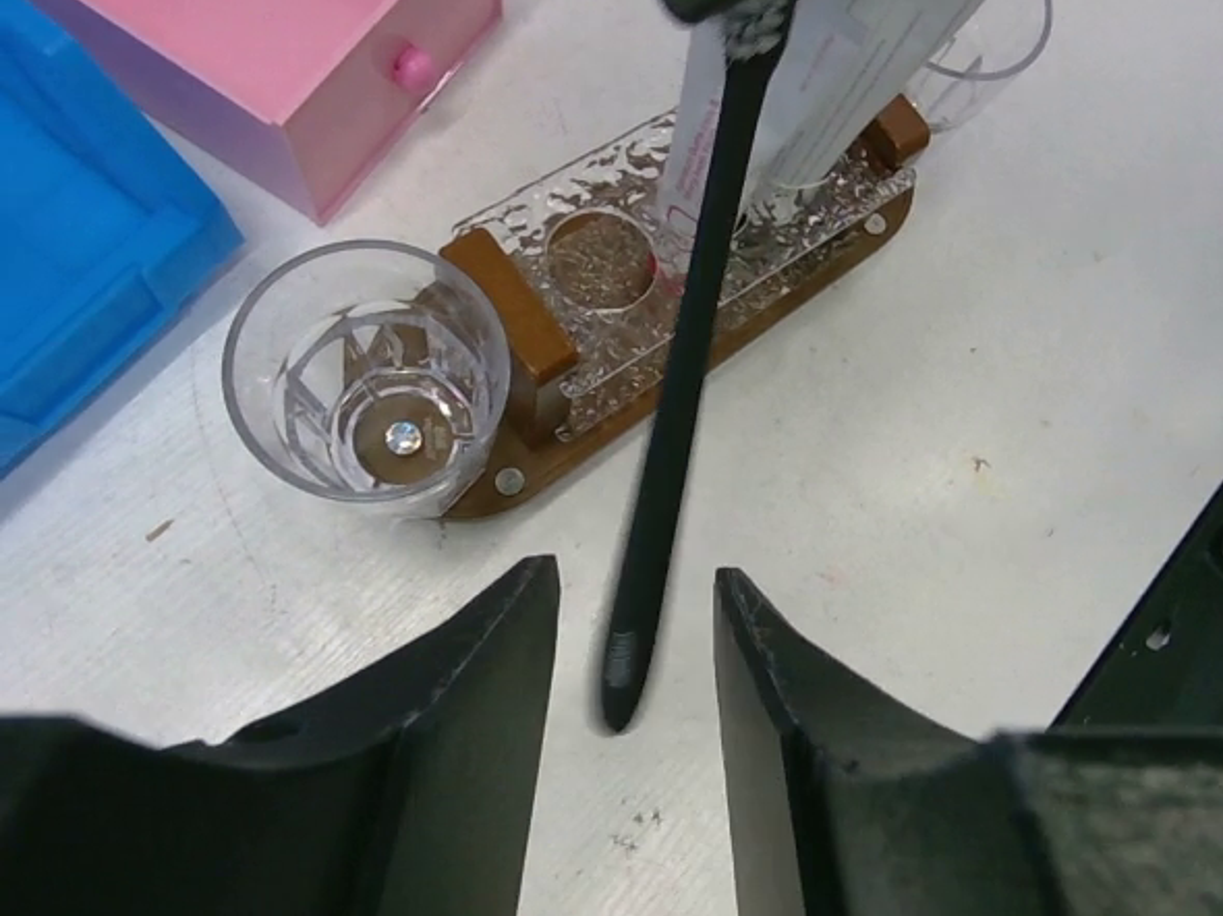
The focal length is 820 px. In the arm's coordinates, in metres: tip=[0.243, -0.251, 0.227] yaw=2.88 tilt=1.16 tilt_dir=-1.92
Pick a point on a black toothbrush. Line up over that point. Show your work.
Black toothbrush: pixel (757, 23)
Spot straight below the gripper: (559, 653)
Error right in the image ≈ 0.008 m
Error up in the image ≈ 0.070 m
Image right, in the arm's axes = (cos(yaw), sin(yaw)) = (cos(2.88), sin(2.88)) = (-0.966, 0.259)
Image up, in the arm's axes = (-sin(yaw), cos(yaw)) = (-0.259, -0.966)
Move = error right * image right + error up * image up = 0.008 * (-0.966, 0.259) + 0.070 * (-0.259, -0.966) = (-0.026, -0.066) m
Target = tip + move = (0.243, -0.251) + (-0.026, -0.066) = (0.217, -0.317) m
Distance to move = sqrt((-0.026)^2 + (-0.066)^2) = 0.071 m
Lined up before the move (within 0.02 m)? 0.071 >= 0.02, so no
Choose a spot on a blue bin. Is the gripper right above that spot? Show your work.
Blue bin: pixel (98, 311)
Spot straight below the gripper: (559, 653)
Error right in the image ≈ -0.177 m
Error up in the image ≈ 0.116 m
Image right, in the arm's axes = (cos(yaw), sin(yaw)) = (cos(2.88), sin(2.88)) = (-0.966, 0.259)
Image up, in the arm's axes = (-sin(yaw), cos(yaw)) = (-0.259, -0.966)
Move = error right * image right + error up * image up = -0.177 * (-0.966, 0.259) + 0.116 * (-0.259, -0.966) = (0.141, -0.158) m
Target = tip + move = (0.243, -0.251) + (0.141, -0.158) = (0.384, -0.409) m
Distance to move = sqrt(0.141^2 + (-0.158)^2) = 0.212 m
Lined up (within 0.02 m)? 0.212 >= 0.02, so no
